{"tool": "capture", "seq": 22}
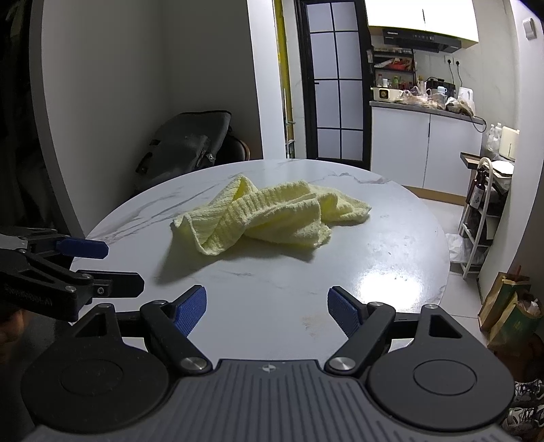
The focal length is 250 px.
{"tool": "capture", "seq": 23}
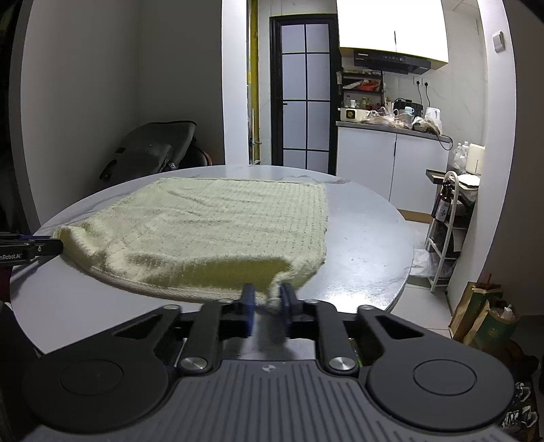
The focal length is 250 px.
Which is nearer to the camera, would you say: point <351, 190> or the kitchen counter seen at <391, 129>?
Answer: point <351, 190>
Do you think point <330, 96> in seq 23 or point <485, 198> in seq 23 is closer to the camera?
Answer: point <485, 198> in seq 23
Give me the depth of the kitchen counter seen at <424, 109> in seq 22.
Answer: ~1.50 meters
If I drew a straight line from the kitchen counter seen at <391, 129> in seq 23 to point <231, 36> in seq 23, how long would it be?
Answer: ~1.43 meters
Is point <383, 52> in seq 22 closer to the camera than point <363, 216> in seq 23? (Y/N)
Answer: N
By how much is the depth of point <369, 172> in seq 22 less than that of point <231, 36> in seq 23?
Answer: 0.33 meters
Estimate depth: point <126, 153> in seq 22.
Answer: ~0.89 meters
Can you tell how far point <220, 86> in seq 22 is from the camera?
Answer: ~0.90 meters
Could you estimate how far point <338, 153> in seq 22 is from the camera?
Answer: ~2.59 meters
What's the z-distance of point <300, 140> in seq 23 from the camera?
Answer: ~2.55 meters
